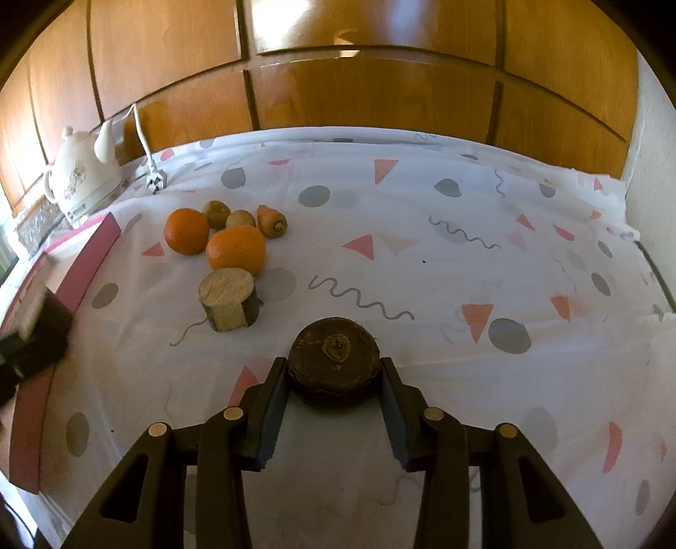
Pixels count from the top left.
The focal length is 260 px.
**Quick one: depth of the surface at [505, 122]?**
27.9 centimetres, roughly.

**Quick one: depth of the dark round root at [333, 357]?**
10.7 centimetres, roughly.

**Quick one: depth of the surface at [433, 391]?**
11.4 centimetres, roughly.

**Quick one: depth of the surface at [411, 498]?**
8.0 centimetres, roughly.

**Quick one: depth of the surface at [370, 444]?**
9.9 centimetres, roughly.

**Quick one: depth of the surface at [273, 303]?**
15.6 centimetres, roughly.

